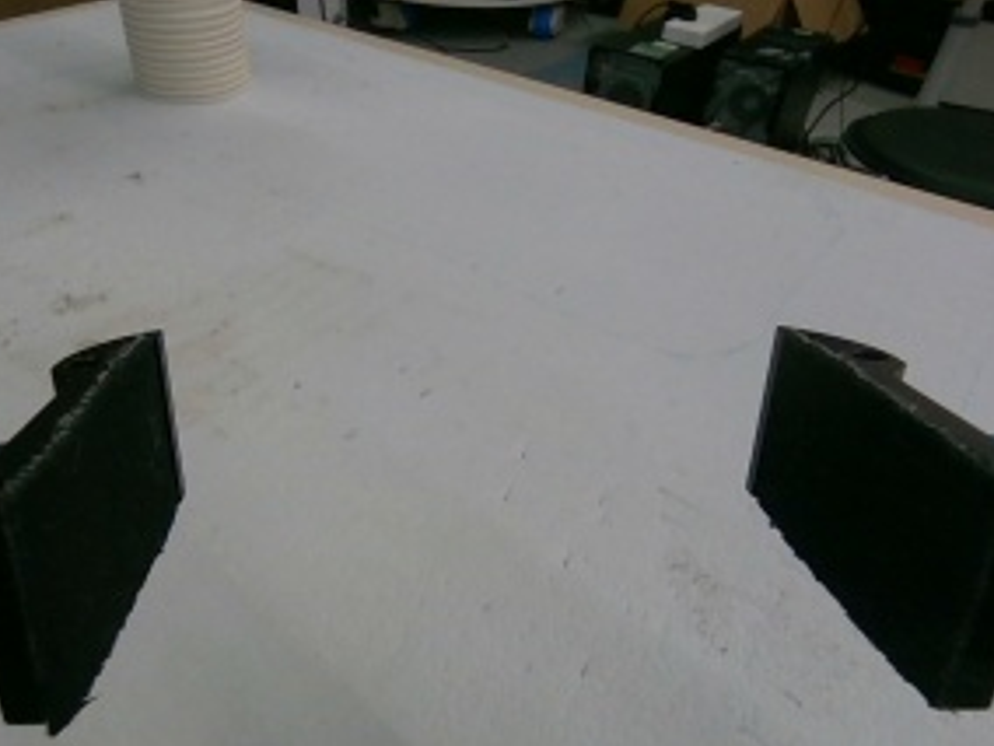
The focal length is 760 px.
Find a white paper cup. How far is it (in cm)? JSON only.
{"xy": [211, 68], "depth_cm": 46.0}
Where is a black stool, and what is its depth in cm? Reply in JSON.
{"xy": [992, 162], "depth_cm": 93.9}
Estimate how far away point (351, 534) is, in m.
0.217
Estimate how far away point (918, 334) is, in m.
0.295
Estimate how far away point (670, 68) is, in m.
1.449
